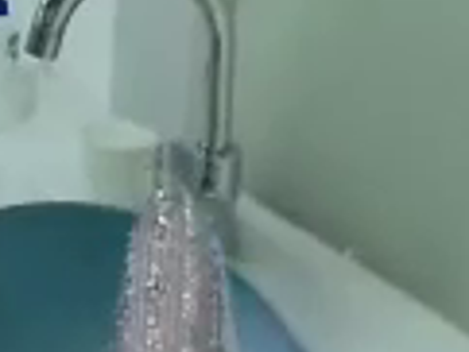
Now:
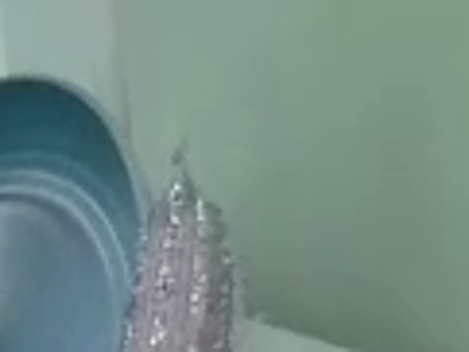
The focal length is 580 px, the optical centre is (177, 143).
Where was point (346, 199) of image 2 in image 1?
[460, 149]
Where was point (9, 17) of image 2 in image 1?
out of view
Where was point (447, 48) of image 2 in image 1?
out of view
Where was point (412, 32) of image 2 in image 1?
out of view
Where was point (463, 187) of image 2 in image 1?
out of view
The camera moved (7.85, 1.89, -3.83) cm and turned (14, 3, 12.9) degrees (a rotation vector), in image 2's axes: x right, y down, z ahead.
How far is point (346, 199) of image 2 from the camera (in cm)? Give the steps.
Match in image 1: (460, 149)
Lens distortion: too large to triangulate
Depth ≈ 54.1 cm
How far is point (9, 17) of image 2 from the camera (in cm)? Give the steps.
Match in image 1: out of view, so can't triangulate
Depth ≈ 68.1 cm
